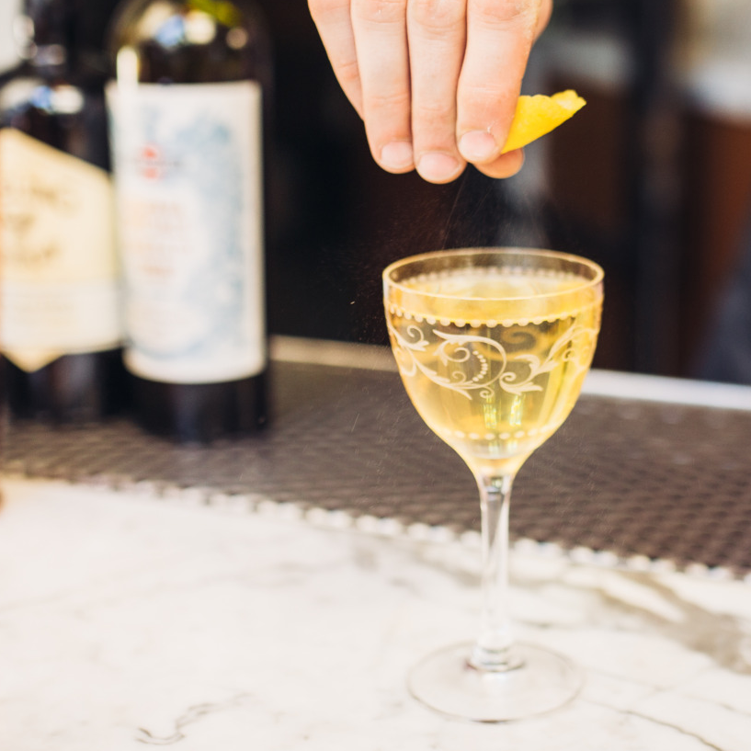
**Question:** Let me know the depth of point (733, 646). Answer in cm. Round it.
**Answer:** 62 cm

**Question:** How far does the cocktail glass near (494, 421) lie from the point of view of this shot, in cm? Round it.
**Answer:** 57 cm

**Question:** The dark wine bottle near (189, 160) — depth, in cm? Round it.
**Answer:** 74 cm

**Question:** At what distance from the camera does point (64, 674) appear, in cm? Round it.
**Answer:** 60 cm

**Question:** How far from the camera would you say point (182, 682) is, in cm? Round it.
**Answer:** 60 cm

**Question:** distance the dark wine bottle near (189, 160) and the cocktail glass near (494, 421)
Answer in cm. Round it.
**Answer:** 24 cm

